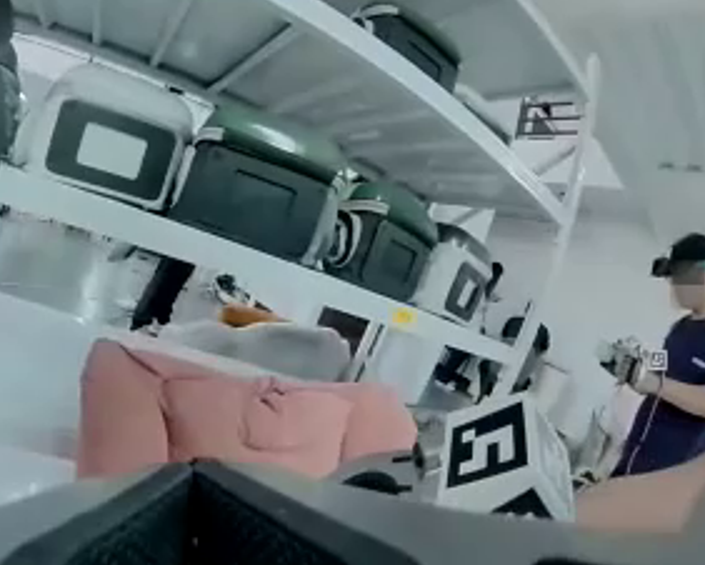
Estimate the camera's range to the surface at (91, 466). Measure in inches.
Estimated at 11.8 in.
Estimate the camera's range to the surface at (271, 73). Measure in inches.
Estimated at 31.2 in.
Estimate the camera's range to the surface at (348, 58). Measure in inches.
Estimated at 25.3 in.
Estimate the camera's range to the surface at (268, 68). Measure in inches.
Estimated at 30.1 in.
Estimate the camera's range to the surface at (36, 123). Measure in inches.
Estimated at 17.7 in.
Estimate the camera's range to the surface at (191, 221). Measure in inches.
Estimated at 23.6 in.
